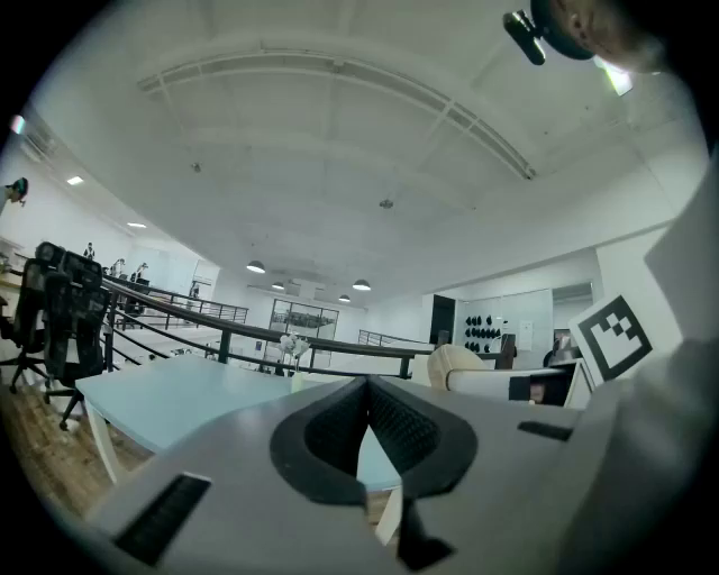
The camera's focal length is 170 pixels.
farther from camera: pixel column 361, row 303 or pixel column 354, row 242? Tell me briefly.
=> Pixel column 361, row 303 is farther.
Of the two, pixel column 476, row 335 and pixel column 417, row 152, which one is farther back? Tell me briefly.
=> It would be pixel column 476, row 335.
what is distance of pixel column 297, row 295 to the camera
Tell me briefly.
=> Roughly 6.52 m from the viewpoint.
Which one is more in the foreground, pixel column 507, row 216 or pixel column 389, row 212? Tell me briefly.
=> It looks like pixel column 507, row 216 is nearer.
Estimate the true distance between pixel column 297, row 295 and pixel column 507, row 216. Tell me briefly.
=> Roughly 6.73 m.
